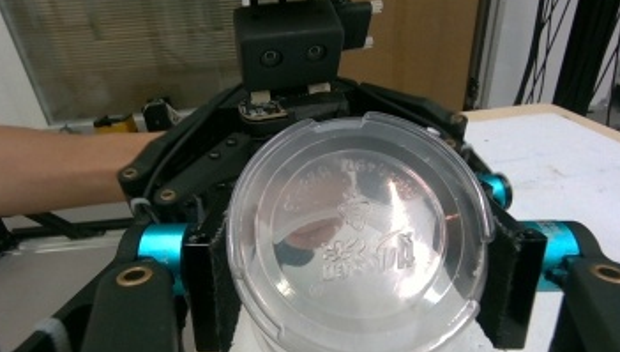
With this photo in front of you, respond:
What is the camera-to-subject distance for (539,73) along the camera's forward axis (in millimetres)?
1239

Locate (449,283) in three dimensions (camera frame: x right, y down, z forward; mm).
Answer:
(28, 22, 77)

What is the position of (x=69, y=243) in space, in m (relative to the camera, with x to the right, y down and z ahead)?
(-0.850, 0.238, 1.334)

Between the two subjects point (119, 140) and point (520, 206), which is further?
point (520, 206)

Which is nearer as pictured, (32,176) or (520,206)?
(32,176)

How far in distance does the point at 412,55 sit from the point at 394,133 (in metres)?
1.971

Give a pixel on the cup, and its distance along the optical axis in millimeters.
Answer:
(359, 239), 79 millimeters

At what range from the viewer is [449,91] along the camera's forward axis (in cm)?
200.2

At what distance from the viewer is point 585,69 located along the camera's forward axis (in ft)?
4.142

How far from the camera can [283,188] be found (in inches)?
3.21

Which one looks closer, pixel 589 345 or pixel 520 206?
pixel 589 345

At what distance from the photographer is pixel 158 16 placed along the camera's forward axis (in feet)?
6.643

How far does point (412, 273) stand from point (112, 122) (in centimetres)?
235.2

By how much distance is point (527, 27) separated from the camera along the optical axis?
191.2 cm

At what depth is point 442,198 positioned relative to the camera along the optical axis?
8.1 cm

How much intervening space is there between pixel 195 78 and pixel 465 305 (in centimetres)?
232.7

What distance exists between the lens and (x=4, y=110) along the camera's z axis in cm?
208.8

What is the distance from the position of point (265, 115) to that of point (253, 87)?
0.015 meters
